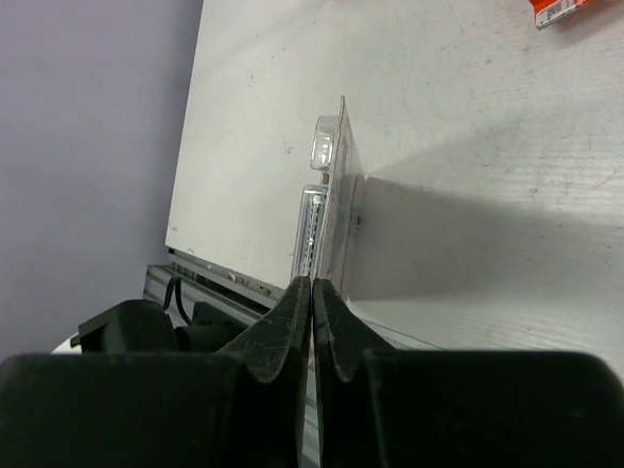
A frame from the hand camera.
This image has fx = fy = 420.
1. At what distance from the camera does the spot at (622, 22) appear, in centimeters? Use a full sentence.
From the viewpoint of this photo, the spot at (622, 22) is 21.3 centimeters away.
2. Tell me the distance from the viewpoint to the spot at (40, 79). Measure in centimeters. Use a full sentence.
The estimated depth of the spot at (40, 79) from the camera is 54.5 centimeters.
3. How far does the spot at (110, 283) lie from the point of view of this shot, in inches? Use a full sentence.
The spot at (110, 283) sits 25.0 inches from the camera.
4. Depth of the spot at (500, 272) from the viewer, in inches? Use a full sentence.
The distance from the camera to the spot at (500, 272) is 9.8 inches.
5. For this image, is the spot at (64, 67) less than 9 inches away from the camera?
nope
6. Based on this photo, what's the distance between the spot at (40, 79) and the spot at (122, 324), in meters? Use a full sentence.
The spot at (122, 324) lies at a distance from the spot at (40, 79) of about 0.390 meters.
